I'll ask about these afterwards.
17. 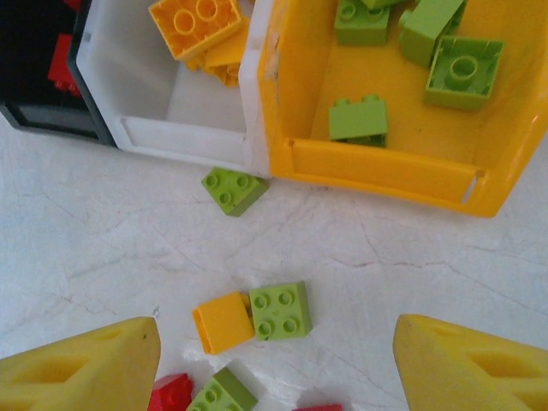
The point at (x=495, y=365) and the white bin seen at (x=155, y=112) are 25.2 cm apart.
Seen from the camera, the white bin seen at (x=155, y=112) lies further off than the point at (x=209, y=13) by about 5.5 cm.
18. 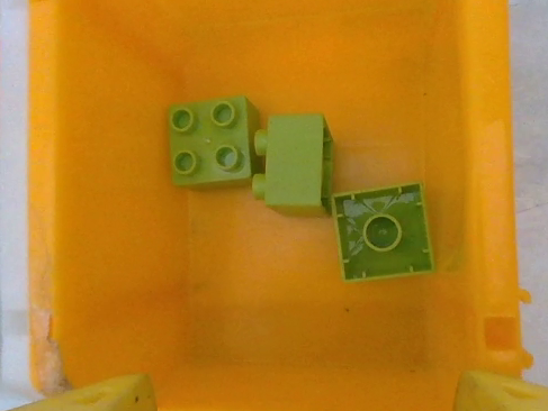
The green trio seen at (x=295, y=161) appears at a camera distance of 15.0 cm.
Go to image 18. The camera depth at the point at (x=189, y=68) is 19.2 cm.
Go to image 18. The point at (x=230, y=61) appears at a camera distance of 19.0 cm.
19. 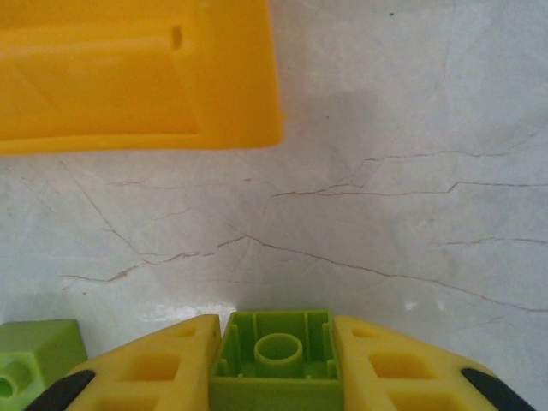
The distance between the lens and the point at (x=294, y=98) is 9.3 cm.
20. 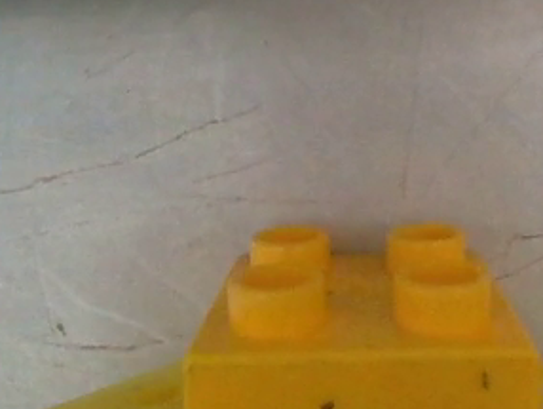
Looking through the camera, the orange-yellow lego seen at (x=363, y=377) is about 6.8 cm away.
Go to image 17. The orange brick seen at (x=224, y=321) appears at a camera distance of 21.2 cm.
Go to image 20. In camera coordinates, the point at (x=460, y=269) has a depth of 7.7 cm.
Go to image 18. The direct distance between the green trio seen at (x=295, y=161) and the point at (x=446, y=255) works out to 5.7 cm.
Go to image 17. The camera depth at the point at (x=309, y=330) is 20.8 cm.
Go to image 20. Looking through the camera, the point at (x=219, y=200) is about 9.8 cm away.
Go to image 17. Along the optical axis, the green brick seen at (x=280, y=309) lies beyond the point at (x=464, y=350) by 13.5 cm.
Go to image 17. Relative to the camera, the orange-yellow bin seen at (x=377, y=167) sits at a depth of 17.2 cm.
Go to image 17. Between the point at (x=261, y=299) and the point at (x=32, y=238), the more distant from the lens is the point at (x=32, y=238).
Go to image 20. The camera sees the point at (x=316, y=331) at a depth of 7.3 cm.
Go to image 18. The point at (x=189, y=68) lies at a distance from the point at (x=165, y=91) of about 2.2 cm.
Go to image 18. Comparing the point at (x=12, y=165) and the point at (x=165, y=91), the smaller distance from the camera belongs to the point at (x=12, y=165).
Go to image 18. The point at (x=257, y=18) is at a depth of 18.1 cm.
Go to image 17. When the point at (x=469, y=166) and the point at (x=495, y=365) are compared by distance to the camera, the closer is the point at (x=495, y=365).
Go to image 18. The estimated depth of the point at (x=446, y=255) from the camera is 12.5 cm.
